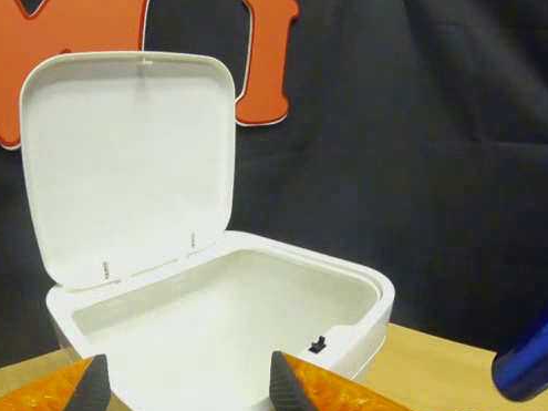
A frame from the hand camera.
- What distance separates the spot at pixel [103, 369] from the camera?
- 11.7 centimeters
- What distance separates the spot at pixel [171, 221] from the camera?
- 29.2 centimeters
- What distance separates the spot at pixel [464, 221] from the camera?
- 77.8 centimeters
- What distance separates the spot at pixel [406, 119] from the camera?
- 79.8 centimeters
- What distance separates the spot at pixel [381, 170] from the camera?
- 80.4 centimeters
